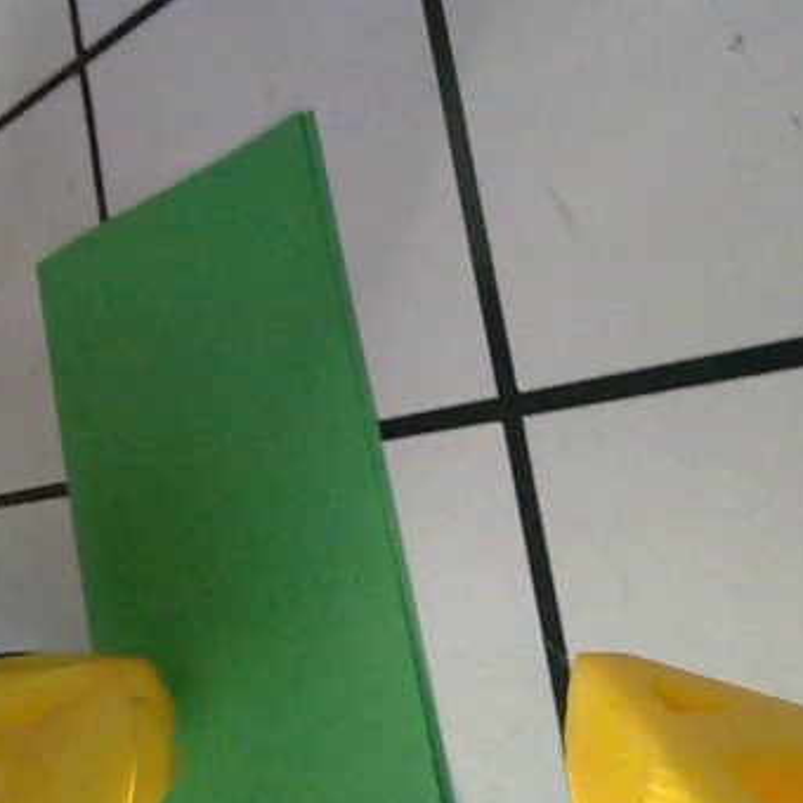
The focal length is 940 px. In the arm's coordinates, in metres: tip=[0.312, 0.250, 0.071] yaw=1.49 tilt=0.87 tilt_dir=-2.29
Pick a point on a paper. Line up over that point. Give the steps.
Paper: at (232, 549)
Where the gripper would land: (626, 600)
Error right in the picture ~ -0.086 m
Error up in the picture ~ -0.002 m
Picture right, in the arm's axes = (cos(yaw), sin(yaw)) = (cos(1.49), sin(1.49)) = (0.081, 0.997)
Picture up, in the arm's axes = (-sin(yaw), cos(yaw)) = (-0.997, 0.081)
Move = error right * picture right + error up * picture up = -0.086 * (0.081, 0.997) + (-0.002) * (-0.997, 0.081) = (-0.005, -0.086) m
New position = tip + move = (0.312, 0.250) + (-0.005, -0.086) = (0.307, 0.164) m
Length of the move = sqrt((-0.005)**2 + (-0.086)**2) = 0.086 m
Lined up already (within 0.02 m)? 0.086 >= 0.02, so no
